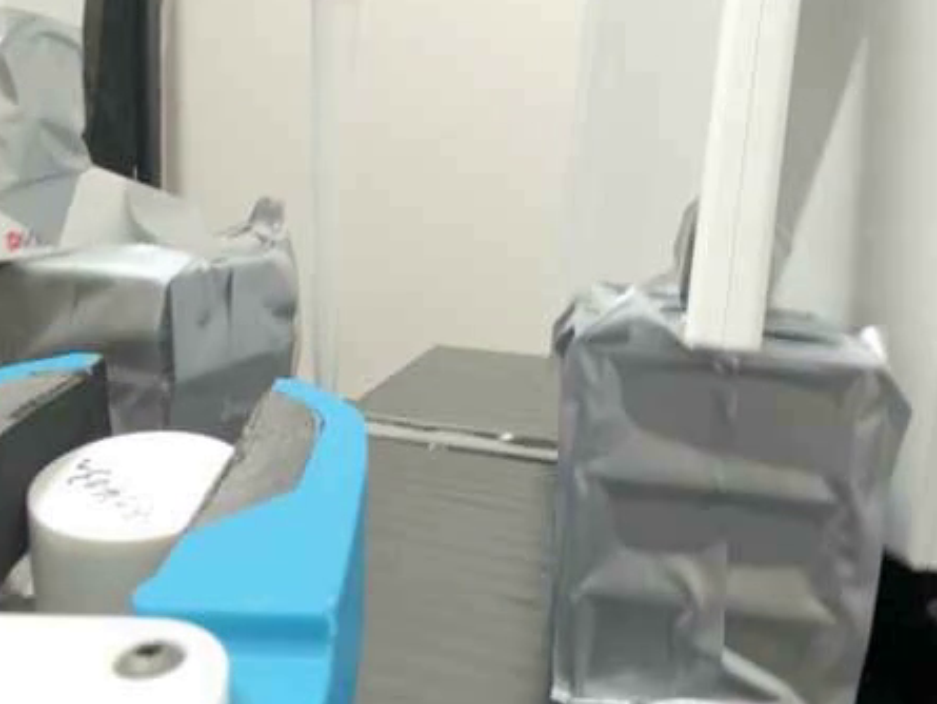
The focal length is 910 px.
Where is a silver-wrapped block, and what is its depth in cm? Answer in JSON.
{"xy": [714, 557], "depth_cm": 26.3}
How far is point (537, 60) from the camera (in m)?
1.188
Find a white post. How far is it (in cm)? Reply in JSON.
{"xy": [748, 114], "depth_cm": 25.0}
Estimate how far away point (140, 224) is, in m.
0.396
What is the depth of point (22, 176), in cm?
33.9
